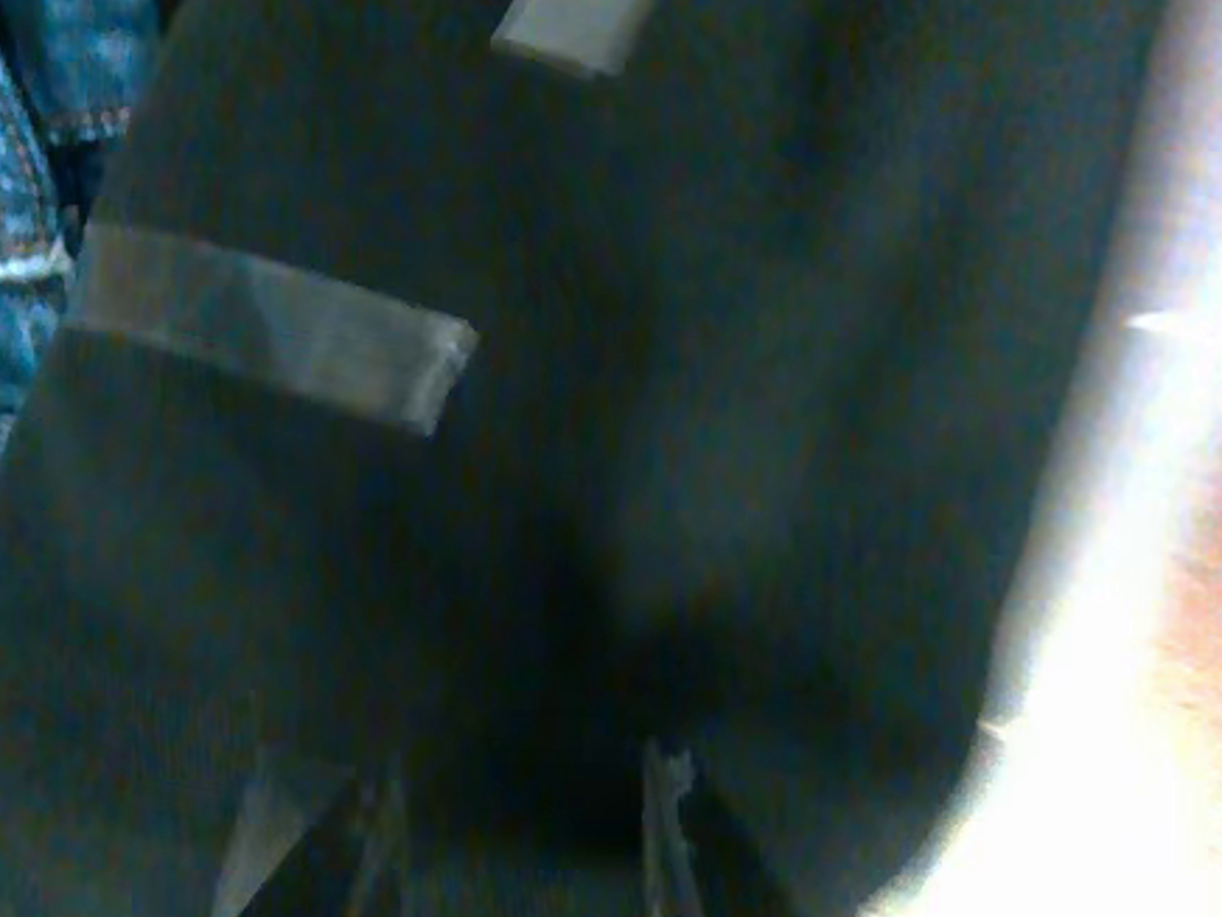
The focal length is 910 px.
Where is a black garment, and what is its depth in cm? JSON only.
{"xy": [755, 239], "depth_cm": 10.5}
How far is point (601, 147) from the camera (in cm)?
10.4
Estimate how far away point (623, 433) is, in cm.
10.5
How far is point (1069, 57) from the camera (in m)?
0.111
